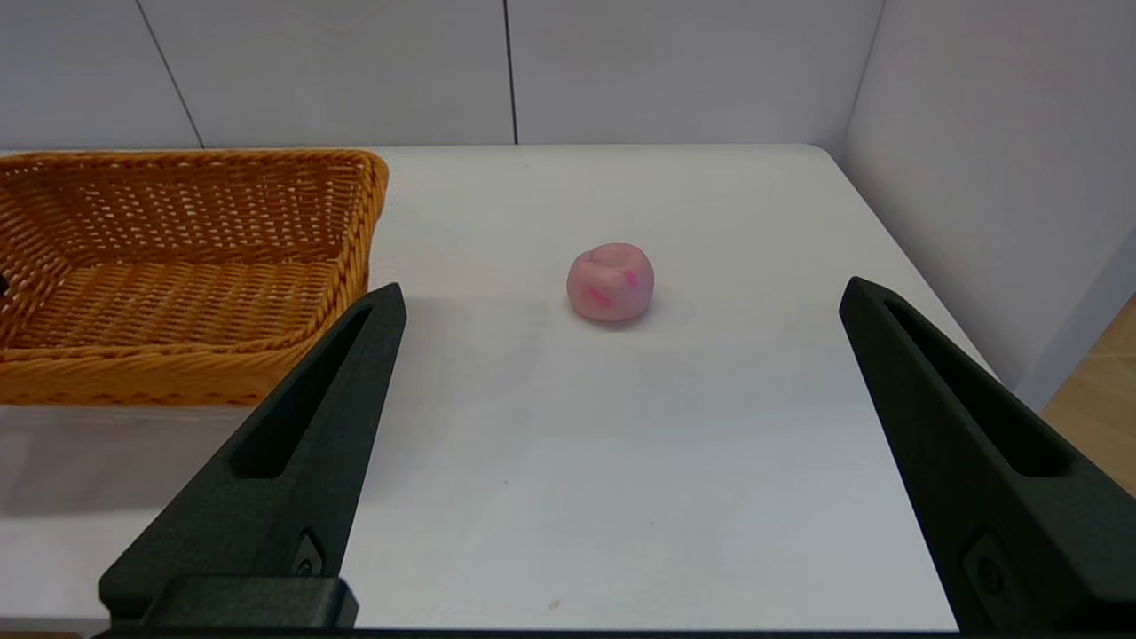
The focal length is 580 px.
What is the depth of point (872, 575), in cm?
27.2
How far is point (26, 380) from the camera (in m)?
0.295
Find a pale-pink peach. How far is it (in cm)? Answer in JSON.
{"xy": [609, 273], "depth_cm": 39.1}
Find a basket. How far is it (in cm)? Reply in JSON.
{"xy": [183, 256], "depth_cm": 45.9}
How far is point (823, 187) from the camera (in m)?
0.580
